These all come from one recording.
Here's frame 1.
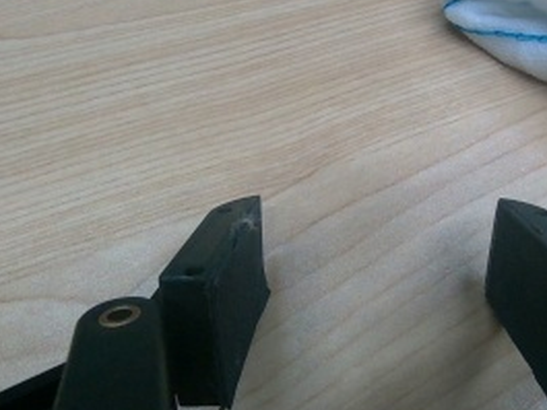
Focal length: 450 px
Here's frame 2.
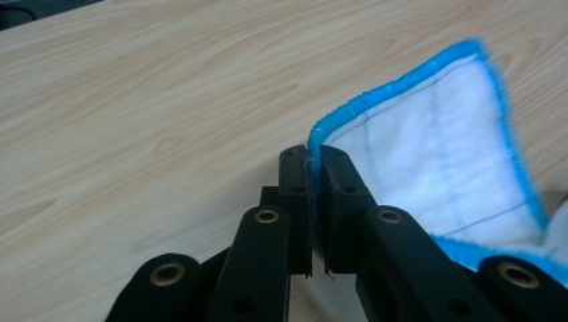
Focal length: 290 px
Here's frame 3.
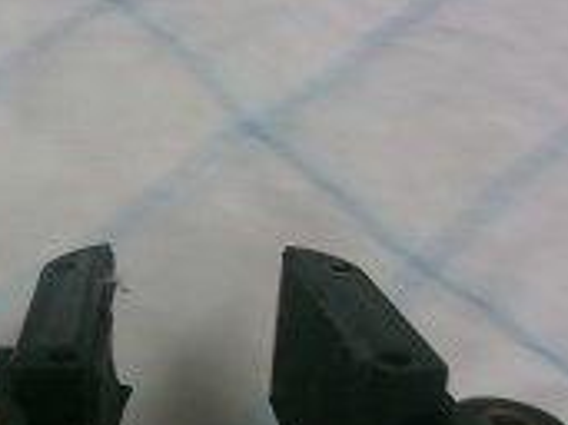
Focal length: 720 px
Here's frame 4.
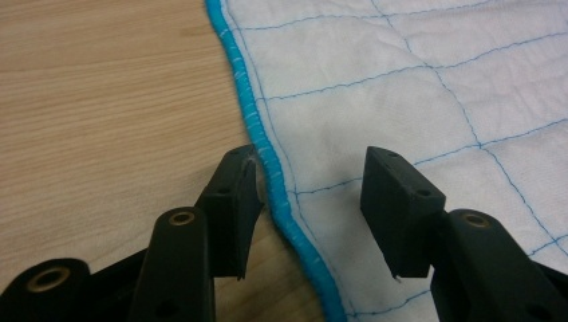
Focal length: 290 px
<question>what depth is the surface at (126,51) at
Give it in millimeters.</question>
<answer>about 142 millimetres</answer>
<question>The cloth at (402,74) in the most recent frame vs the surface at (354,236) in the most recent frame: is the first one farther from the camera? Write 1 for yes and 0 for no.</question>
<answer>1</answer>
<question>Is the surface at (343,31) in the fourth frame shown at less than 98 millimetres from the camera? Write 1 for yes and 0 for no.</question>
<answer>0</answer>
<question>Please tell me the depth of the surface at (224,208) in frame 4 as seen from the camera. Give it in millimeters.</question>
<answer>about 70 millimetres</answer>
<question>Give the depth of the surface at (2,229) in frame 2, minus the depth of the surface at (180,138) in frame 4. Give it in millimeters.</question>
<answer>47 millimetres</answer>
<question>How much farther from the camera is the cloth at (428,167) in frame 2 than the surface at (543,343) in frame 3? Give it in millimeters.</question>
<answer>22 millimetres</answer>
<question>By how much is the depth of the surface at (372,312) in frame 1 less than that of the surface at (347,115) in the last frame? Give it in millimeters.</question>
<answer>30 millimetres</answer>
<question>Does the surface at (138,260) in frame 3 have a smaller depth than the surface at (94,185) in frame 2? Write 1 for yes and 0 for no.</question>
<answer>1</answer>
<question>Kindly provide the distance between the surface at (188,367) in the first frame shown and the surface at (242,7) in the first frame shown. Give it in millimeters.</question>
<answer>about 133 millimetres</answer>
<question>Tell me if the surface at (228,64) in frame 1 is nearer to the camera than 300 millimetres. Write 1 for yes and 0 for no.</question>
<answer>1</answer>
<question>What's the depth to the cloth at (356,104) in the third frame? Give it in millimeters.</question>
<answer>about 170 millimetres</answer>
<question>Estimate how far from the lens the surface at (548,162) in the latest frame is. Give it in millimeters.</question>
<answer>about 129 millimetres</answer>
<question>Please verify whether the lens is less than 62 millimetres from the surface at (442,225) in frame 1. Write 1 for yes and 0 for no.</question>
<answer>0</answer>
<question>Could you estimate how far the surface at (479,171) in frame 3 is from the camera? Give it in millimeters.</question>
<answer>about 164 millimetres</answer>
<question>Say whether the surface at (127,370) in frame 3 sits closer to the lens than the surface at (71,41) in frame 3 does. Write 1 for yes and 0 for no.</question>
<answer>1</answer>
